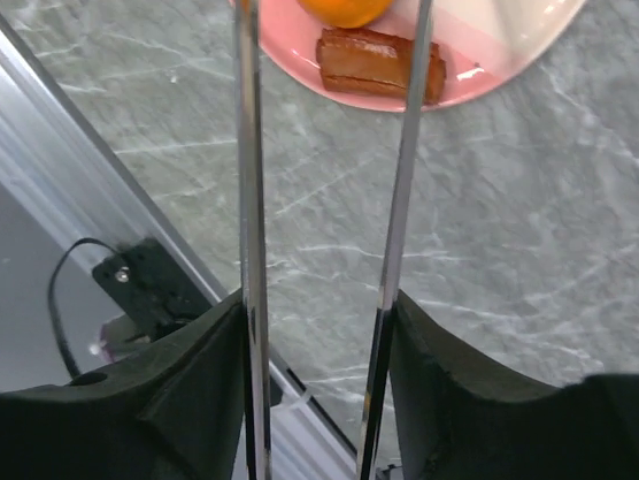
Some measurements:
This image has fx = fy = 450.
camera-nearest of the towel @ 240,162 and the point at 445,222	Not in view.
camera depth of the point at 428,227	324 millimeters.
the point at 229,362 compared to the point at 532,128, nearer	The point at 229,362.
